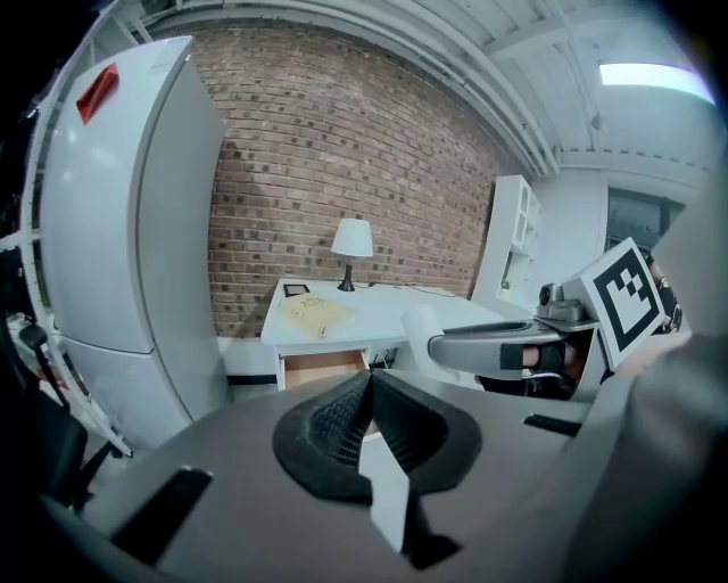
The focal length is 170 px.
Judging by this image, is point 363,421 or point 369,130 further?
point 369,130

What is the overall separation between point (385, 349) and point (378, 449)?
2.783 ft

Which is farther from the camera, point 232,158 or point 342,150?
point 342,150

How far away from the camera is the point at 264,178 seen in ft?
2.380

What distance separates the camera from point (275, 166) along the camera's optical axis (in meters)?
0.728

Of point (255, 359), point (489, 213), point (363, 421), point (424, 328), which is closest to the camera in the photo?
point (363, 421)

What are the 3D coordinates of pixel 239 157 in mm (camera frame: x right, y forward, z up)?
(-652, 632, 673)

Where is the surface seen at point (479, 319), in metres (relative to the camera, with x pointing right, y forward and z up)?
(0.612, 0.830, -0.166)

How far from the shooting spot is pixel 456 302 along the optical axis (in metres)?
1.094

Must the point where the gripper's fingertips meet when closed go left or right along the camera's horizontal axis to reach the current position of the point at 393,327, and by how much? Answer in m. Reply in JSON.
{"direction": "right", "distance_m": 0.087}

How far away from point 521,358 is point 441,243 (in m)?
1.424

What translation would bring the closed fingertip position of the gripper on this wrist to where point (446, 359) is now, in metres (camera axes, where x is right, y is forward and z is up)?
(0.057, 0.017, -0.004)

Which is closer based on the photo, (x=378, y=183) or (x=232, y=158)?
(x=232, y=158)

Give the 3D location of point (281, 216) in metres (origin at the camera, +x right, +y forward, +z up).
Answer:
(-0.456, 0.829, 0.386)

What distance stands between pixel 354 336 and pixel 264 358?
852 mm

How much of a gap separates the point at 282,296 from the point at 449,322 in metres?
0.744

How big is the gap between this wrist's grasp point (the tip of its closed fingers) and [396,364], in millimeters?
1375

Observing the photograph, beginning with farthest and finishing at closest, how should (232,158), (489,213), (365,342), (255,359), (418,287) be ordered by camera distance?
(489,213), (418,287), (255,359), (232,158), (365,342)

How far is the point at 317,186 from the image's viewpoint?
2.792ft

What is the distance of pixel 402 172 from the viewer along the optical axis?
1.014 meters

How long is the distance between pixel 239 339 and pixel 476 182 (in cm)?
228.3

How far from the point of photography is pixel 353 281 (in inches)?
44.29

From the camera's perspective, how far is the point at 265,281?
0.898 metres

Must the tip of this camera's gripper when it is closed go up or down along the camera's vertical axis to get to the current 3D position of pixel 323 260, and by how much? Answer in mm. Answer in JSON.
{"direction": "up", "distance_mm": 225}

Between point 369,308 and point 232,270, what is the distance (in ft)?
2.524

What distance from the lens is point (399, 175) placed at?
101.6 centimetres

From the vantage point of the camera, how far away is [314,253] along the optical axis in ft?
3.173
